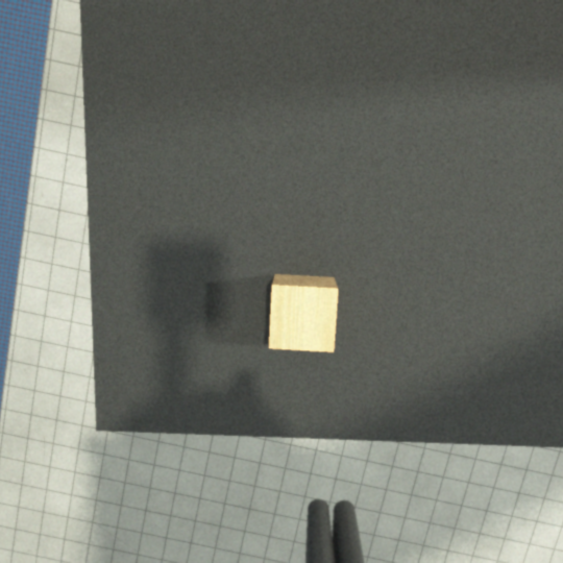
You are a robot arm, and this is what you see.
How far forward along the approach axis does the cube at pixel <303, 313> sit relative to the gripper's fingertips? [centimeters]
Roughly 27 cm.
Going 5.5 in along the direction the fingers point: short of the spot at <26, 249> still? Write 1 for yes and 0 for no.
1
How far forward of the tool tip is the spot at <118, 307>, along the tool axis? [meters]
0.32 m ahead.
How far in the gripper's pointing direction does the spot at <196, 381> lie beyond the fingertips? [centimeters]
Something like 32 cm.
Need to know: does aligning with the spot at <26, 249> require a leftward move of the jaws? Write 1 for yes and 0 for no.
1
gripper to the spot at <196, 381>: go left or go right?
Left, as far as I can tell.
